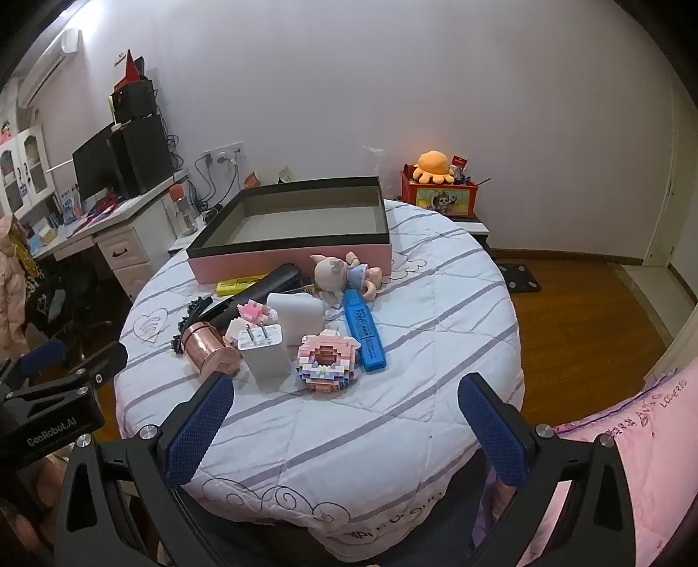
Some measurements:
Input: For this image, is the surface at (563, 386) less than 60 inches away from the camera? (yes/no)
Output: yes
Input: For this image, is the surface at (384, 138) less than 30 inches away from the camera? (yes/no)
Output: no
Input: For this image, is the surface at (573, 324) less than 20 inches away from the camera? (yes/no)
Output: no
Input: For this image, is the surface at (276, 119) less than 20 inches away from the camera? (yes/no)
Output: no
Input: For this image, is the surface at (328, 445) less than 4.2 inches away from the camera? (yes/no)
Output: no
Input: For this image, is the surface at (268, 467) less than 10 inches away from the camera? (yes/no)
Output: yes
